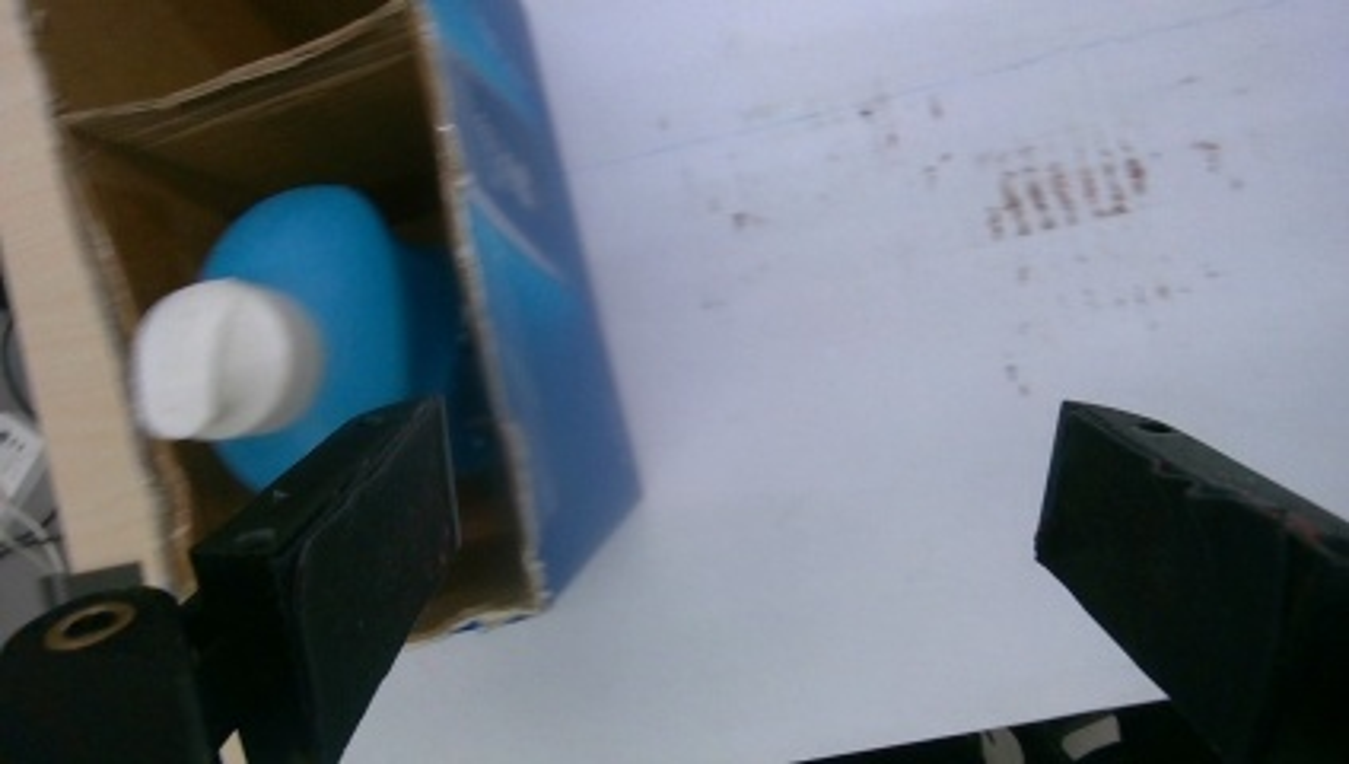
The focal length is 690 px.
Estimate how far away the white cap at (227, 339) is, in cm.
14.5
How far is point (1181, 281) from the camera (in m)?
0.313
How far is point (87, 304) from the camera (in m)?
0.365
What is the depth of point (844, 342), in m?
0.323
